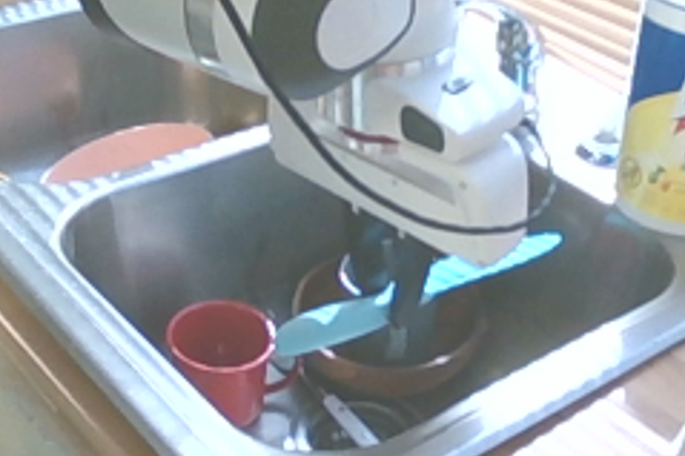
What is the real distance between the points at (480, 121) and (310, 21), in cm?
13.5
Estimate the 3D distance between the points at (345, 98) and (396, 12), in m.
0.088
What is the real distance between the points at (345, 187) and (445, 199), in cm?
9.2
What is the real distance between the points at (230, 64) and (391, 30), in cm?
8.5
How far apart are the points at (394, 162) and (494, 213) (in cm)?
7.8
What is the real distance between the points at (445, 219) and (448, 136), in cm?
7.1
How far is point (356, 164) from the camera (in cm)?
71.6
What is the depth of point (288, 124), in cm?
75.2
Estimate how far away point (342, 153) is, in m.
0.722
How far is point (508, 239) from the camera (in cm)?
66.9
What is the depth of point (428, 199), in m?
0.679
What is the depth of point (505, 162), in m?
0.648
